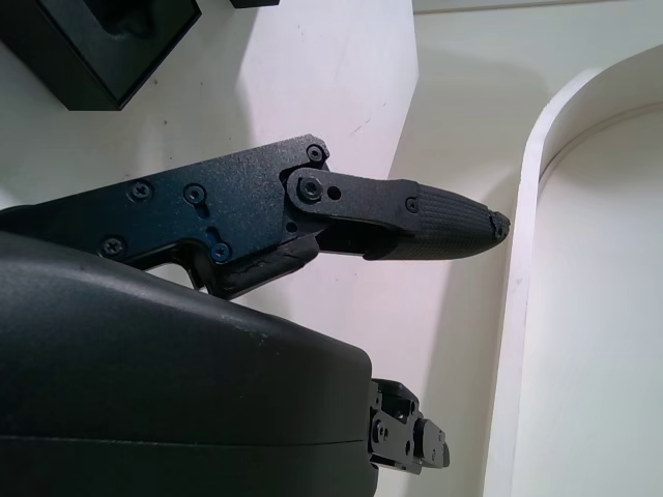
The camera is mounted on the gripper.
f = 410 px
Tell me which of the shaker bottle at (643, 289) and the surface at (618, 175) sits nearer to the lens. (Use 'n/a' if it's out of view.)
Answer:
n/a
Tell me the distance from the camera to the surface at (204, 148). Measure in millimetres.
Answer:
316 millimetres
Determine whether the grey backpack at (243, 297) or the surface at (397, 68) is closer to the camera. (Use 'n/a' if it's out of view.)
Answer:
n/a
